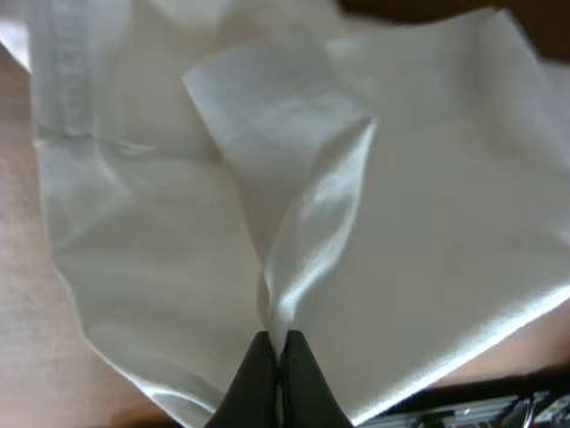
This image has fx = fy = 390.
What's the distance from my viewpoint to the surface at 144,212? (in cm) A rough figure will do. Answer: 18 cm
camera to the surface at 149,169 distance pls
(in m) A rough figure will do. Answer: 0.18 m
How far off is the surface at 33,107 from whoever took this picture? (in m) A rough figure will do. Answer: 0.16 m
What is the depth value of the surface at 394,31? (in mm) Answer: 166 mm
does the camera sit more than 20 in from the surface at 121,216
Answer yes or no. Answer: No
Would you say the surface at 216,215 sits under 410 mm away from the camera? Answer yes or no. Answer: Yes
